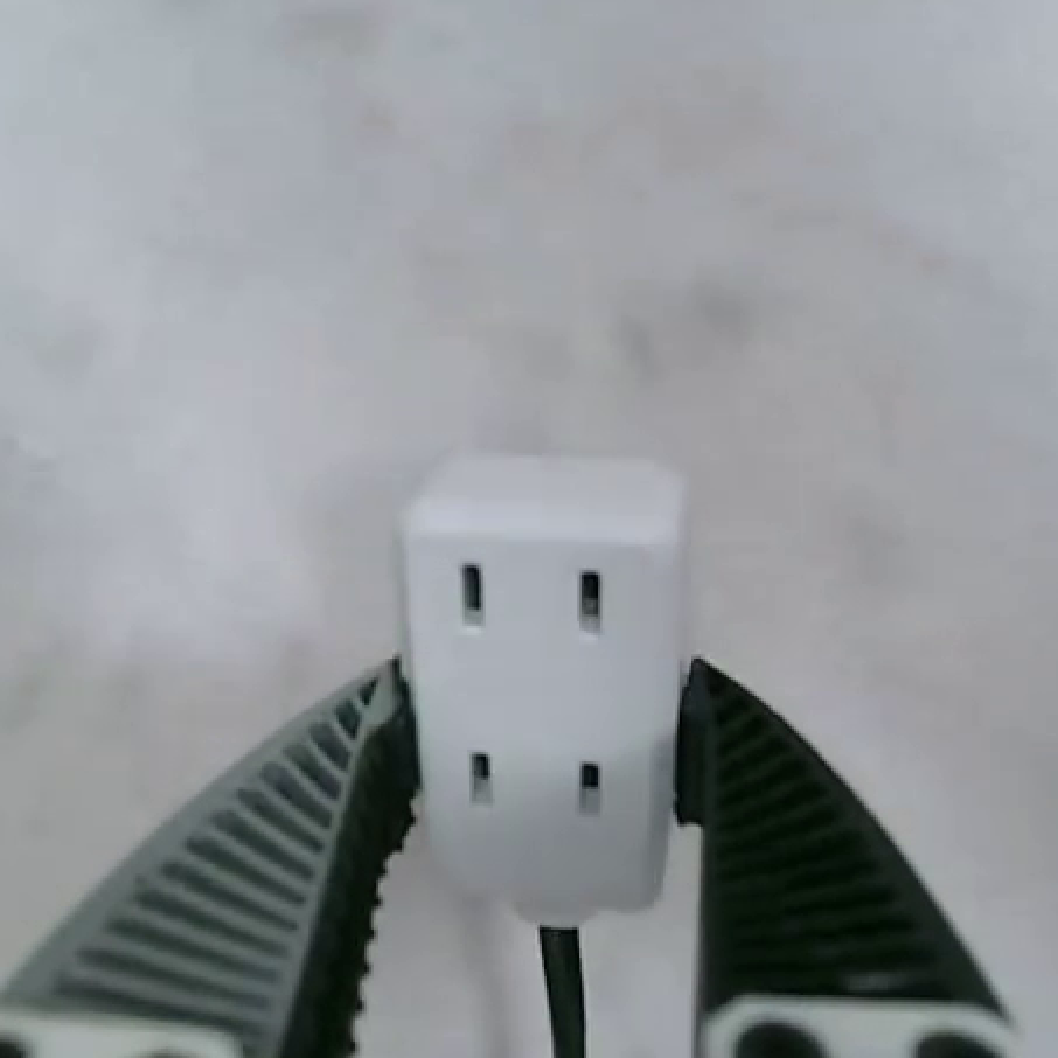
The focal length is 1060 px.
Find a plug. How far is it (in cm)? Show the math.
Location: (543, 566)
Edge pixels: (411, 692), (677, 689)
Size in the image = sqrt((677 - 411)^2 + (692 - 689)^2) = 266 px
Physical size ≈ 2.8 cm
Distance = focal length * physical size / size in the image = 1060 * 2.8 / 266 = 11.2 cm
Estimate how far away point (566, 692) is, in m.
0.11
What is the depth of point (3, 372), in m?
0.12
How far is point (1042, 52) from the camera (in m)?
0.10
